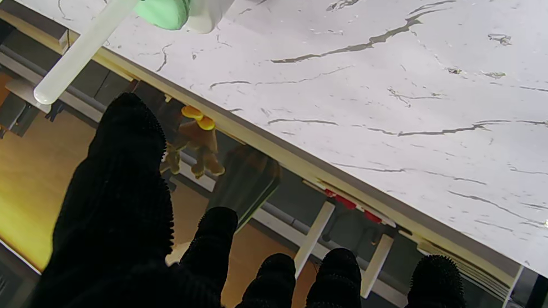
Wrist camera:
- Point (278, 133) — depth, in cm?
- It's 39.7 cm away.
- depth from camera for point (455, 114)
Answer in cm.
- It's about 18.8 cm away.
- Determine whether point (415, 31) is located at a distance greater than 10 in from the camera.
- No
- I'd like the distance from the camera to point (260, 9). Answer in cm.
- Depth: 19.6 cm.
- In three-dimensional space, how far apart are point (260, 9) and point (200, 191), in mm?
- ~534 mm
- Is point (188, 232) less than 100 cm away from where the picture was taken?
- Yes
